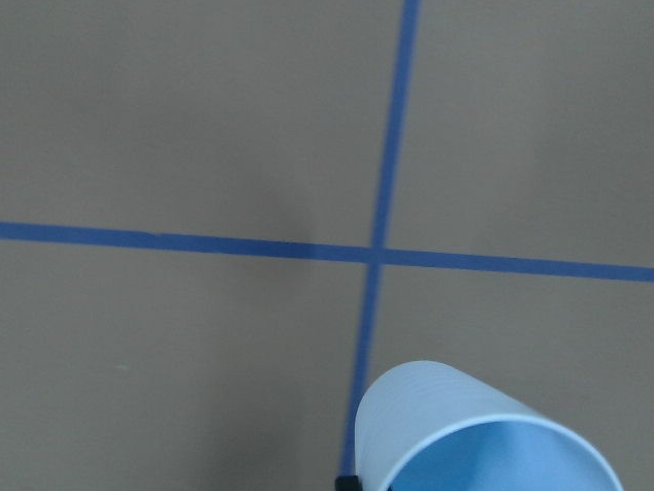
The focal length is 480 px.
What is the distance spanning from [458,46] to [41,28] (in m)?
0.233

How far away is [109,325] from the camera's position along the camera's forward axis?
0.284 meters

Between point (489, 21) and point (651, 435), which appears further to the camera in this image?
point (651, 435)

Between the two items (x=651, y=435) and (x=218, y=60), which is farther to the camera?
(x=651, y=435)

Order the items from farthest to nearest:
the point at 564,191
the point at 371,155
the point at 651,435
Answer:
the point at 651,435 → the point at 564,191 → the point at 371,155

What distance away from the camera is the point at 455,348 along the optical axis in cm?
31.9

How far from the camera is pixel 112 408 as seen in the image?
0.293 metres

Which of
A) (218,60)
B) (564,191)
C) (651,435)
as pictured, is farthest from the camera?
(651,435)

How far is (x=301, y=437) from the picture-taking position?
31.4 centimetres

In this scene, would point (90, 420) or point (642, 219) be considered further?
point (642, 219)

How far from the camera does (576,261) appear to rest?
0.320m

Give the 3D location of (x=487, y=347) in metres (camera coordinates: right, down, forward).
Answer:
(0.108, 0.068, 0.322)

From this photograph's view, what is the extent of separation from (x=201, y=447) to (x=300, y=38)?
25.7 centimetres

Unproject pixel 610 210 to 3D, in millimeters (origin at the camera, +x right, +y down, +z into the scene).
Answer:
(188, -23, 318)

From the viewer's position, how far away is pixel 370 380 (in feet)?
1.031

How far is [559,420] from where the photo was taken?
0.339 m

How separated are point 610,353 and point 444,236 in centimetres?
15.2

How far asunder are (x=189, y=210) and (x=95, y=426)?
14.6cm

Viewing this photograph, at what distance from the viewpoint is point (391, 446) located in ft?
0.526

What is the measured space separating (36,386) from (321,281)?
0.593 feet

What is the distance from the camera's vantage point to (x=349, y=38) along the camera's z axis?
27.7 centimetres

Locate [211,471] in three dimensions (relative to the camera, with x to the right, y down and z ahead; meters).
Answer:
(-0.074, 0.147, 0.309)

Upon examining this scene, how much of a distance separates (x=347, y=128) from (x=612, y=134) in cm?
17.4
